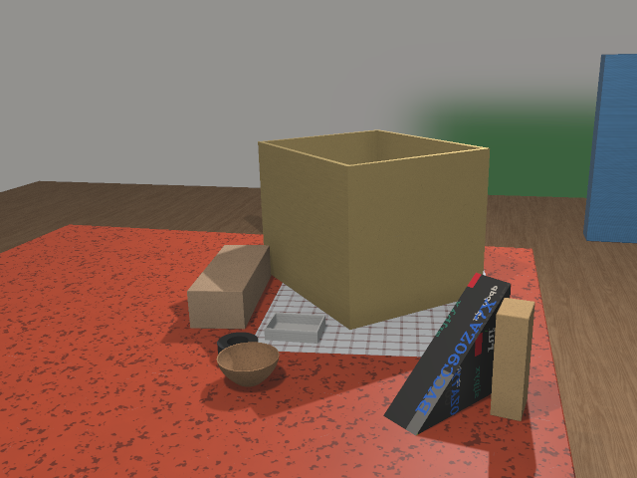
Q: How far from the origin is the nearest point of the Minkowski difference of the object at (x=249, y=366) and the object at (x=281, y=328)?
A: 81 millimetres
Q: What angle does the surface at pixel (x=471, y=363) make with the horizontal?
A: 90 degrees
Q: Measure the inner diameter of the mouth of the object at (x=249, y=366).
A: 80 millimetres
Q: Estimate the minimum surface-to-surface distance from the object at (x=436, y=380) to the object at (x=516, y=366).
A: 5 millimetres
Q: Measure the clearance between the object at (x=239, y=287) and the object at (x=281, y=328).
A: 43 millimetres
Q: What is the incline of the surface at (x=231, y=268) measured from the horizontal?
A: 0 degrees
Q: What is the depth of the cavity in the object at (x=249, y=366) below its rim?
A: 31 millimetres
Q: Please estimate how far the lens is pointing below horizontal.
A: 17 degrees
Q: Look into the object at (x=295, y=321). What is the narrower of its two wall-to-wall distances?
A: 58 millimetres
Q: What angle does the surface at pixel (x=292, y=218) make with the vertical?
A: 0 degrees
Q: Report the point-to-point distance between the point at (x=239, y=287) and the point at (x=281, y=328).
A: 93 millimetres
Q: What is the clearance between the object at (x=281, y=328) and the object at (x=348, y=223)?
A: 26 millimetres
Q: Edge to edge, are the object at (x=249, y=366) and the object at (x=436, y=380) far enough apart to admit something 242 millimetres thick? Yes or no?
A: No
